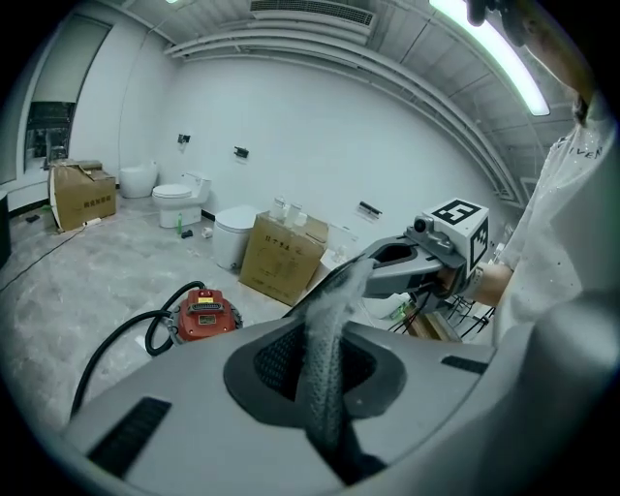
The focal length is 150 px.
The distance between the lens and the vacuum cleaner at pixel (204, 313) is 0.46 m.
Compared with the surface at (378, 267), the surface at (196, 237) is farther from the lens by 1.32 m.
From where the picture was taken, the surface at (200, 188) is about 1.51 m away.
Between the surface at (408, 235) and the surface at (294, 118), the greater distance from the camera belongs to the surface at (294, 118).
Seen from the camera, the surface at (318, 272) lies at a depth of 1.42 m.
The photo places the surface at (365, 154) at a depth of 1.49 m.
The vacuum cleaner at pixel (204, 313) and the surface at (378, 267) sit about 0.61 m from each other.
